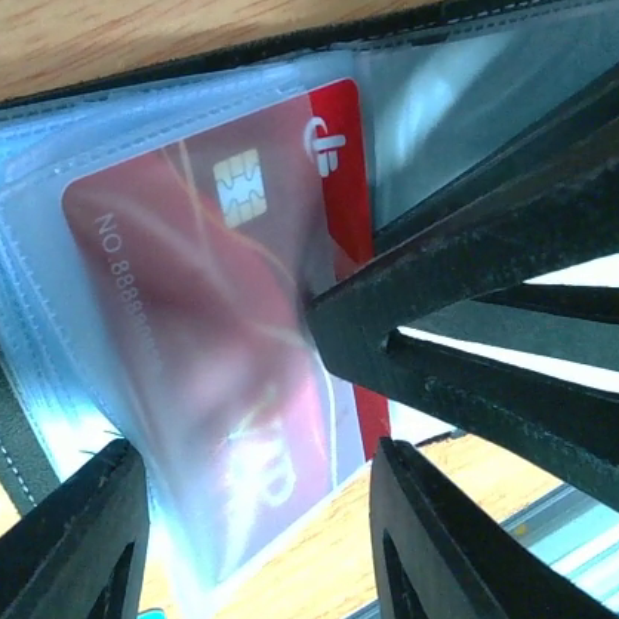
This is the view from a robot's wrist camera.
Does the red credit card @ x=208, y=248 lie within 0.8 inches of the gripper's line of approach? Answer in JSON. -> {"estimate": false}
do the fingertips overshoot the red credit card when the gripper goes 1.1 inches forward? Answer in JSON. -> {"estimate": true}
